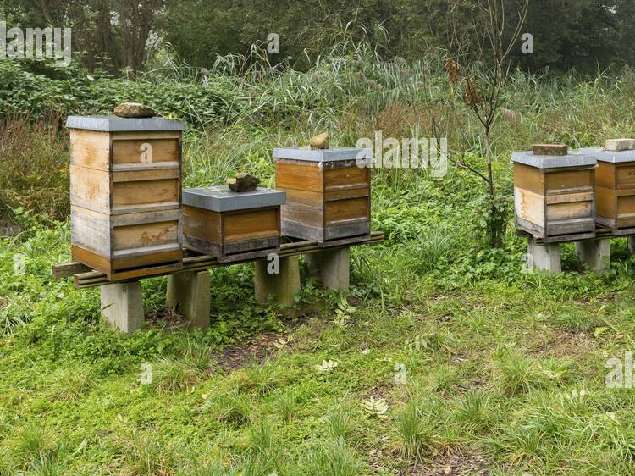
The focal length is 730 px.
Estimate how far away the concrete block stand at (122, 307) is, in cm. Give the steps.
Endpoints: (127, 282), (127, 334)
Actual span ~ 34.6 cm
Apparent span = 334 - 282 = 52 px
Depth = focal length * actual span / apparent span = 730 * 34.6 / 52 = 485.7 cm
